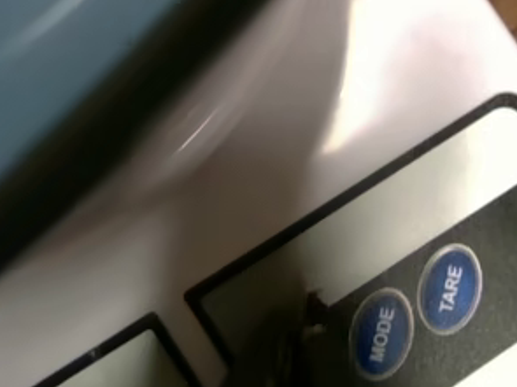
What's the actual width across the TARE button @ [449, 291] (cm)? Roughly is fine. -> About 1cm across.
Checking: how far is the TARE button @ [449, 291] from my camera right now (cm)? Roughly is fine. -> Maybe 10cm.
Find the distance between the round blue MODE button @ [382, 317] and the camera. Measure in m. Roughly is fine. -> Roughly 0.10m from the viewpoint.
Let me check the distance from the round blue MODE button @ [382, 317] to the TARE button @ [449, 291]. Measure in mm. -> Just about 12mm.
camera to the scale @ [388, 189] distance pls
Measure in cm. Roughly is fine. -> Roughly 10cm from the viewpoint.
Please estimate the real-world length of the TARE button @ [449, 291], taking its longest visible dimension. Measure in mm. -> Around 15mm, longest side.
